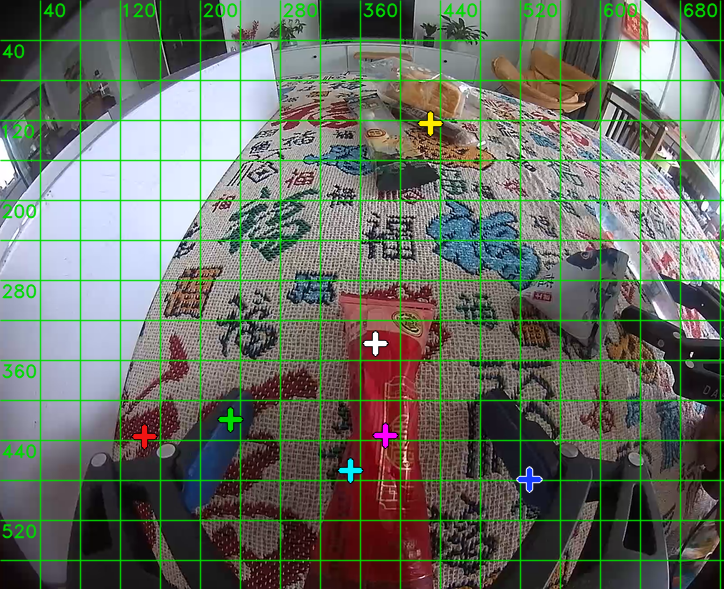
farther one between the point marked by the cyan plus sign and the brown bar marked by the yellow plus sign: The brown bar marked by the yellow plus sign
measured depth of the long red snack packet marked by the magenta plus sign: 7.8 cm
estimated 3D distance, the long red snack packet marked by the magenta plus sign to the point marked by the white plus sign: 3.3 cm
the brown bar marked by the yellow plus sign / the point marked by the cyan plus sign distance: 29.1 cm
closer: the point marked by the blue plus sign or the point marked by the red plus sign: The point marked by the blue plus sign
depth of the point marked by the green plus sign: 8.4 cm
